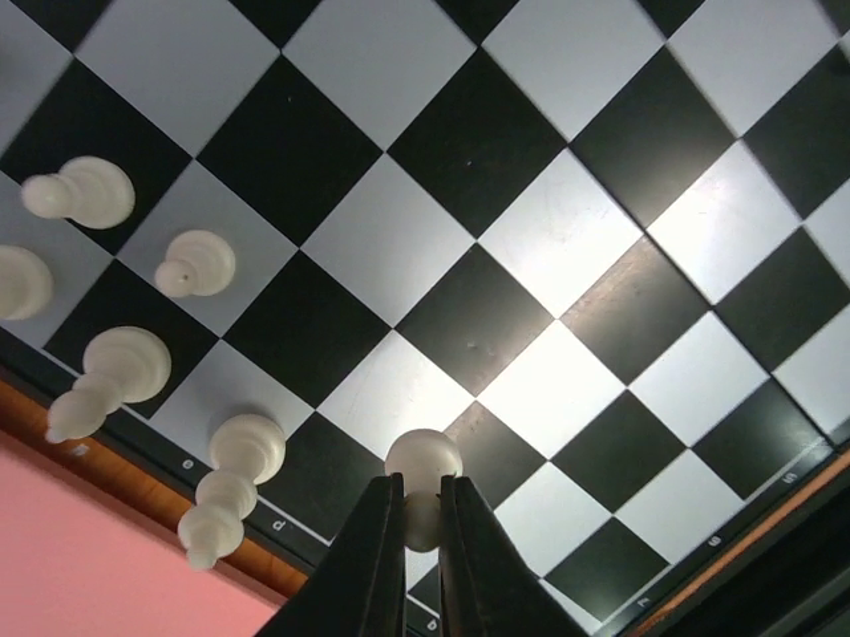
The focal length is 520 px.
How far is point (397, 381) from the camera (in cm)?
14.2
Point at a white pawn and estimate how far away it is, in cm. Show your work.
Location: (89, 193)
Edge pixels: (29, 178), (135, 201)
Size in pixels = sqrt((135 - 29)^2 + (201 - 178)^2) = 108 px
Physical size ≈ 2.2 cm
Distance from the camera = focal length * physical size / size in pixels = 520 * 2.2 / 108 = 10.6 cm
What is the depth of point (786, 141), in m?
0.132
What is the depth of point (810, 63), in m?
0.127
